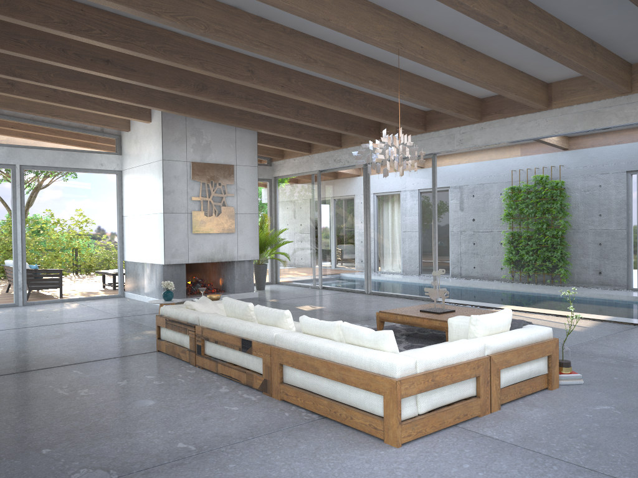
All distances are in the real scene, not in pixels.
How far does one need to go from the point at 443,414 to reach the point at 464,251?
11450mm

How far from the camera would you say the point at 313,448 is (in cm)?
342

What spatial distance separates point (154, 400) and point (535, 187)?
1083 cm

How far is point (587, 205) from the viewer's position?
39.8 feet

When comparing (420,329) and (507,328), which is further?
(420,329)

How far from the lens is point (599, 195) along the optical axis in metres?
11.9

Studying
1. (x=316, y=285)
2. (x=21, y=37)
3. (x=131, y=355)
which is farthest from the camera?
(x=316, y=285)

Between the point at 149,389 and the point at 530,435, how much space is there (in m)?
3.07

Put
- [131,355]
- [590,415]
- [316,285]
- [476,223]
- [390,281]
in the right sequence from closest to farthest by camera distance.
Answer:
[590,415]
[131,355]
[390,281]
[316,285]
[476,223]

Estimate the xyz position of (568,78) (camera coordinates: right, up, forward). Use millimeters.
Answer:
(3631, 2334, 8040)

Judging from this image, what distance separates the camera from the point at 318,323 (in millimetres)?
4308

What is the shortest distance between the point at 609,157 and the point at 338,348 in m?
10.2

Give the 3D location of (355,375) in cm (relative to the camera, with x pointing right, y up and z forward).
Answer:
(24, -91, 369)

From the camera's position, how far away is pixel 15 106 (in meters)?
9.95

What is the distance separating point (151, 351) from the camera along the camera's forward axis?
627 cm

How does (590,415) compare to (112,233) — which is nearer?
(590,415)

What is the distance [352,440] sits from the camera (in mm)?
3543

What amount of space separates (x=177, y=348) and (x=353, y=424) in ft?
9.09

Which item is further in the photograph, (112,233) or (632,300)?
(112,233)

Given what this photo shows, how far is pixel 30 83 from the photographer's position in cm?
825

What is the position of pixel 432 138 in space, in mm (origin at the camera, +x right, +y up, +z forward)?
(2057, 1831, 10052)

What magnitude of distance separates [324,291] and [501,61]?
6362mm

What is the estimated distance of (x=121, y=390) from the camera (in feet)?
15.6
